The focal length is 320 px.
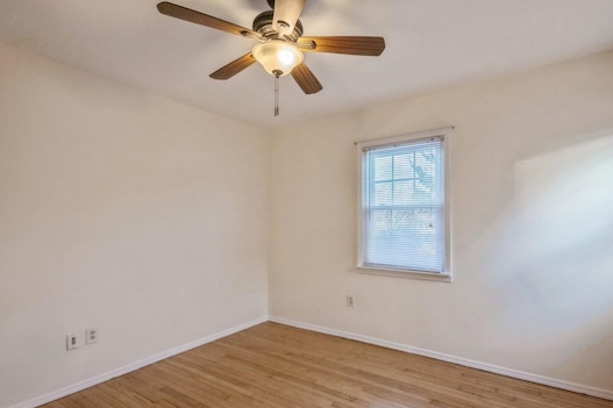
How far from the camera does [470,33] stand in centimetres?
199

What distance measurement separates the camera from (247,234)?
12.9ft

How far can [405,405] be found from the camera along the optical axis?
2115 millimetres

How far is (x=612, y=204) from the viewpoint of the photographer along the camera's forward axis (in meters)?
2.09

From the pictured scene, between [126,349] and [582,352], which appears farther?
[126,349]

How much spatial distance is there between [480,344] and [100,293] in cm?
320

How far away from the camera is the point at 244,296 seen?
3.86 meters

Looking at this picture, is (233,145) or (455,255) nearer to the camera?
(455,255)

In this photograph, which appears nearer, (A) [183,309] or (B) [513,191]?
(B) [513,191]

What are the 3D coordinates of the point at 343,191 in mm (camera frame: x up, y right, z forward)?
(138, 428, 3530)

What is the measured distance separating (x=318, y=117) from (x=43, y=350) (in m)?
3.18

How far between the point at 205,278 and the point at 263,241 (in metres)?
0.91

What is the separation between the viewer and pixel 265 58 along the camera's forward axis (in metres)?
1.79

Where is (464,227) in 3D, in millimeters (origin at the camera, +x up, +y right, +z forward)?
(-208, 1407, 2709)

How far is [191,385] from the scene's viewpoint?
8.29ft

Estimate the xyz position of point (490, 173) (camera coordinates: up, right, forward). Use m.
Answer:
(0.26, 1.57, 2.60)

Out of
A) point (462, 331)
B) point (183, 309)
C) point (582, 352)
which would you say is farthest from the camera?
point (183, 309)

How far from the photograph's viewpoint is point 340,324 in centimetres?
348

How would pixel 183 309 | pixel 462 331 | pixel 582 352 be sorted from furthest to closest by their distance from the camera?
pixel 183 309
pixel 462 331
pixel 582 352

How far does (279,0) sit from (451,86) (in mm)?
1975

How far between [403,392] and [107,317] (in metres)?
2.44

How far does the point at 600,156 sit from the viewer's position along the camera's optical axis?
214cm

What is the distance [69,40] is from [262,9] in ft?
4.50
